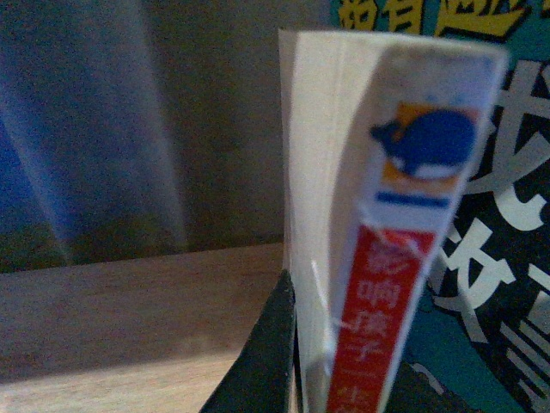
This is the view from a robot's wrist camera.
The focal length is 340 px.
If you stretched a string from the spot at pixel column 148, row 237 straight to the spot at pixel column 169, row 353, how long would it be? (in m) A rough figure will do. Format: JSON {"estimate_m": 0.20}
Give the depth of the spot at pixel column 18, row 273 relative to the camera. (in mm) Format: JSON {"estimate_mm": 344}
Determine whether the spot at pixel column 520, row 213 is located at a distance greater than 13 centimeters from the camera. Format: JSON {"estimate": false}
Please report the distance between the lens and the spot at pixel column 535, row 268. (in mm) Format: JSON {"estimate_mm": 87}
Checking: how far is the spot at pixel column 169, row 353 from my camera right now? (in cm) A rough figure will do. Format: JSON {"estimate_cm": 25}
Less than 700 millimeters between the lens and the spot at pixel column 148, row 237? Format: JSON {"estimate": true}
